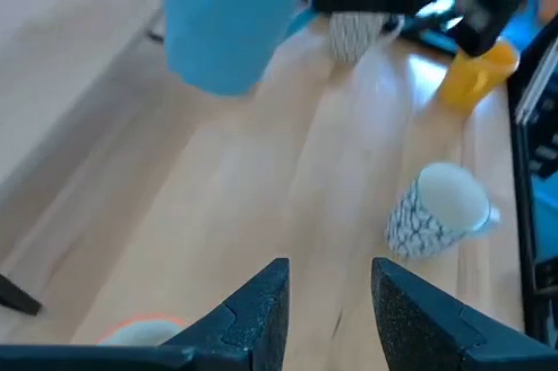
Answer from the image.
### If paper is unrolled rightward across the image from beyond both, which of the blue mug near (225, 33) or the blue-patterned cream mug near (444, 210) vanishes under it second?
the blue-patterned cream mug

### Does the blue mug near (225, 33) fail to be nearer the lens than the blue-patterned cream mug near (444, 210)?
no

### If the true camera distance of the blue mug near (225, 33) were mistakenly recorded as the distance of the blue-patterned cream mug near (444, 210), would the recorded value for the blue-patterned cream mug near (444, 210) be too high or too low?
too low

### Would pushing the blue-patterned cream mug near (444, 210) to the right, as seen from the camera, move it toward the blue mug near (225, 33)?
no

